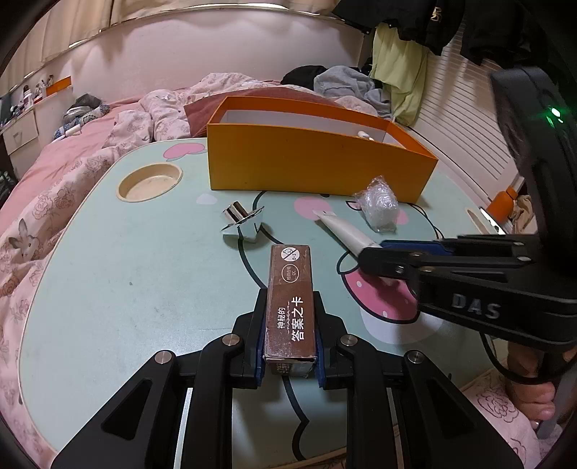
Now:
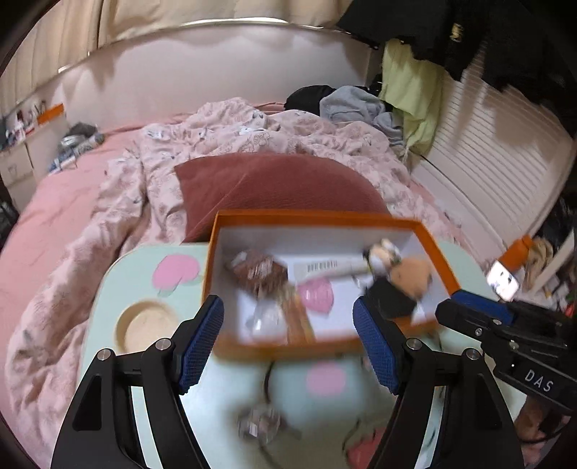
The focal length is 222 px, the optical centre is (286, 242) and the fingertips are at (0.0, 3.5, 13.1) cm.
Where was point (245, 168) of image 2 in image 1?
[248, 91]
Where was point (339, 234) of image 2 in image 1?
[323, 121]
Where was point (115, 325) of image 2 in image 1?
[121, 182]
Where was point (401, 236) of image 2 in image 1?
[376, 132]
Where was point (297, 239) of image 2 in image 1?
[288, 123]
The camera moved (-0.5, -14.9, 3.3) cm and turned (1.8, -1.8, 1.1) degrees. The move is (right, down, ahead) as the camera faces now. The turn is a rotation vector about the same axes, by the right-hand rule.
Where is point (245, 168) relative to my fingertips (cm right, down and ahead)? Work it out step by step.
In image 1: (248, 91)
Lens distortion: too large to triangulate
Depth by eye ~ 30.5 cm
Right of the camera ~ -6.0 cm
Down from the camera ~ -10.7 cm
Offset = (right, down, depth) - fingertips = (-6.0, -10.7, 30.5) - (0.0, 3.5, 13.1) = (-6.0, -14.2, 17.4) cm
Between the fingers? no
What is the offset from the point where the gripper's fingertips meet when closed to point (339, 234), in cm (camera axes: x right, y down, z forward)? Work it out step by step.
In image 1: (323, 121)
Lens distortion: too large to triangulate
Depth by eye ~ 24.3 cm
Right of the camera = (x - centre x) * depth / focal length = (339 - 286) * 24.3 / 222 = 5.8 cm
Down from the camera = (y - centre y) * depth / focal length = (234 - 242) * 24.3 / 222 = -0.9 cm
Offset = (right, down, depth) - fingertips = (5.8, -0.9, 24.3) - (0.0, 3.5, 13.1) = (5.8, -4.4, 11.2) cm
Between the fingers? no
